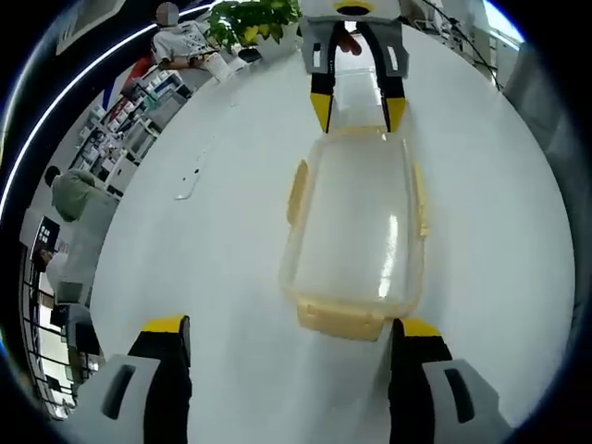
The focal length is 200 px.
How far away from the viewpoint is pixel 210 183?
10.61 inches

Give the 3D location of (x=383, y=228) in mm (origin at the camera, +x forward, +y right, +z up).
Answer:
(145, 73, 1)

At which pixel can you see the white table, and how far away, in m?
(213, 277), 0.194 m

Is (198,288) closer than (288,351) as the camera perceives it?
No

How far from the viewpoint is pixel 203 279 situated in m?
0.199

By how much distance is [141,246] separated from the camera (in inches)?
12.02

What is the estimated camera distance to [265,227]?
0.192 meters

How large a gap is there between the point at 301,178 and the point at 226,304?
0.454 ft

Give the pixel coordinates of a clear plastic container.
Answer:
(356,231)

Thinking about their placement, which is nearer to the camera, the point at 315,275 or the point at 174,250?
the point at 315,275

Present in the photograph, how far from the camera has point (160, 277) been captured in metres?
0.236

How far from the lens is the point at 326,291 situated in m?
0.144

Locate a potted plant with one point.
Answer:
[250,23]

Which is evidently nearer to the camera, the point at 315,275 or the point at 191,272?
the point at 315,275

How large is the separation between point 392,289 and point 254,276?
0.389ft

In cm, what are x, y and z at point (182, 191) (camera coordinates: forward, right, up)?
(30.2, -19.4, 6.6)

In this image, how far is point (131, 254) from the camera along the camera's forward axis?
31.6cm

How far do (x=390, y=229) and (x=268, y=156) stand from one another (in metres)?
0.172

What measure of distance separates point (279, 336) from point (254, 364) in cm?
3.8

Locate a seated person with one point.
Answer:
(180,36)

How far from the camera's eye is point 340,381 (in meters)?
0.108
